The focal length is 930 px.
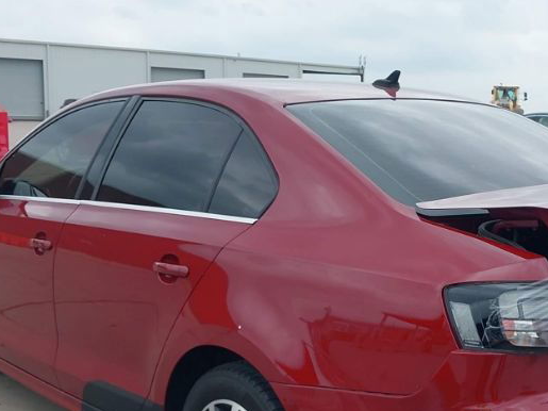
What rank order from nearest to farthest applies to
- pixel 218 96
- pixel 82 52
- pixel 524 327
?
pixel 524 327 < pixel 218 96 < pixel 82 52

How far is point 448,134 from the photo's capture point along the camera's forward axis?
3.27 m

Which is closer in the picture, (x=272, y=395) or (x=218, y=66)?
(x=272, y=395)

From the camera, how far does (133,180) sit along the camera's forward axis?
3.67 metres

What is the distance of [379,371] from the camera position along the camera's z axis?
2455 millimetres

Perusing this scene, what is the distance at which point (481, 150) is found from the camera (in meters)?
3.21

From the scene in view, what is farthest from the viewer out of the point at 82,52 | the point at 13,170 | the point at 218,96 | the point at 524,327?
the point at 82,52

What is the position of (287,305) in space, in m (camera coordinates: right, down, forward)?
(0.04, 0.29, 2.72)

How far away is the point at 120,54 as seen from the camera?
112ft

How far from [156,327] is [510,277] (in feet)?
4.60

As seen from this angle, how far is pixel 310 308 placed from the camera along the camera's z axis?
2.65 meters

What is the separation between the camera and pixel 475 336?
7.55 feet

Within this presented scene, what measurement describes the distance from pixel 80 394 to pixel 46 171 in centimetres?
107

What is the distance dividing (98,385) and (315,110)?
138 cm

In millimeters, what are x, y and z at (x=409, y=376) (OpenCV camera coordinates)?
(353, 447, 2389)

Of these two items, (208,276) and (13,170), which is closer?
(208,276)

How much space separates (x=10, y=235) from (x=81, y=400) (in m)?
0.95

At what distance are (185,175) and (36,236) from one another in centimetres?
100

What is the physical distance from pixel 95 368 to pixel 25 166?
1.26 meters

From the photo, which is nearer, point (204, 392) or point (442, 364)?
point (442, 364)

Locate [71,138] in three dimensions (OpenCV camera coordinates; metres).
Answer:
(-0.88, -0.29, 4.22)

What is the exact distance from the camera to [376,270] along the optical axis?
2524mm

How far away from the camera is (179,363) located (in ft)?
10.4
